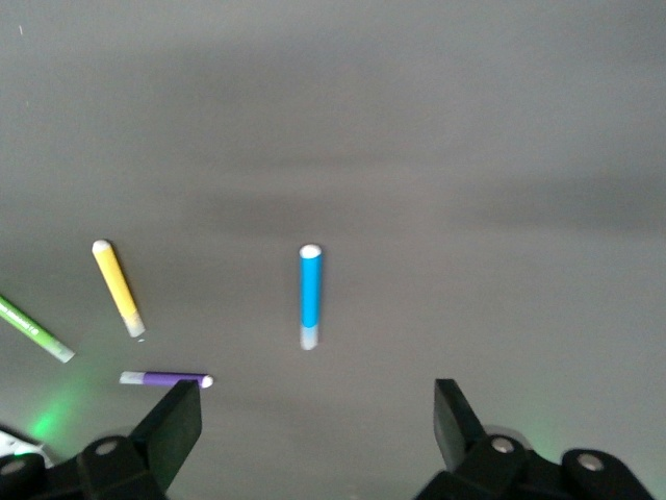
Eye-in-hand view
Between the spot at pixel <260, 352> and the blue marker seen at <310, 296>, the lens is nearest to the blue marker seen at <310, 296>.
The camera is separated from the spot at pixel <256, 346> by 0.46 metres.
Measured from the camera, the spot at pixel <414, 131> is 0.28 metres away.
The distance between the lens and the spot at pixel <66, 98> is 0.30 metres.
